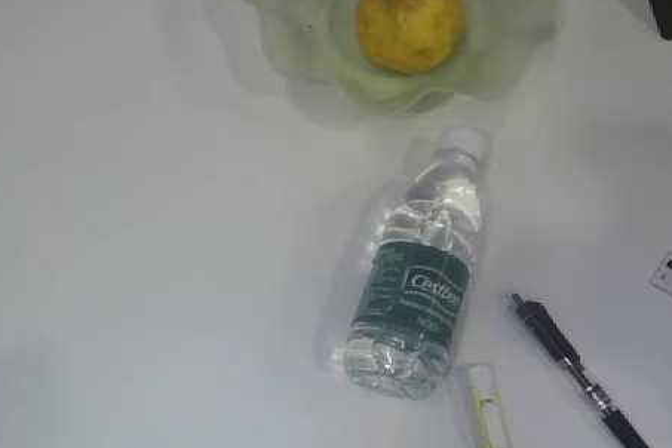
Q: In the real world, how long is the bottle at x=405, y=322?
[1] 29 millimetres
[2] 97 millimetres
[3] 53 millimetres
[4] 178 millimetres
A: 4
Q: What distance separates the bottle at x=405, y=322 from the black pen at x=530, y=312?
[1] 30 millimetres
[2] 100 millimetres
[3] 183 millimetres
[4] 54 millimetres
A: 2
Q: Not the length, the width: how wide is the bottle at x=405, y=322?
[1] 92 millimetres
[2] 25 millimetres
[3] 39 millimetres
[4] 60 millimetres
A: 4
